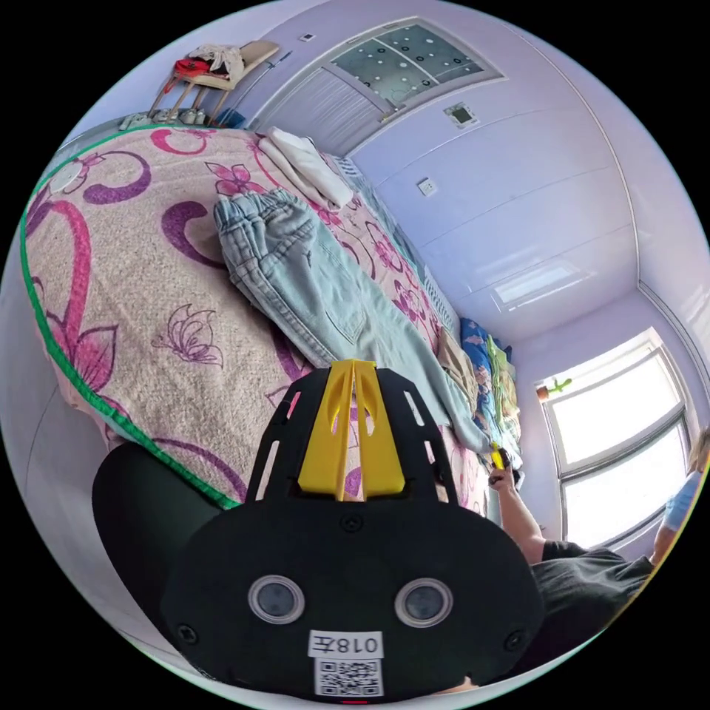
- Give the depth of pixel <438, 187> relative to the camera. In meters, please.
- 1.105 m.
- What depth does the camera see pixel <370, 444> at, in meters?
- 0.075 m.
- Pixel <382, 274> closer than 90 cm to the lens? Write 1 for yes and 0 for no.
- 1
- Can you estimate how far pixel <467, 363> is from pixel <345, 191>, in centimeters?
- 95.8 cm.
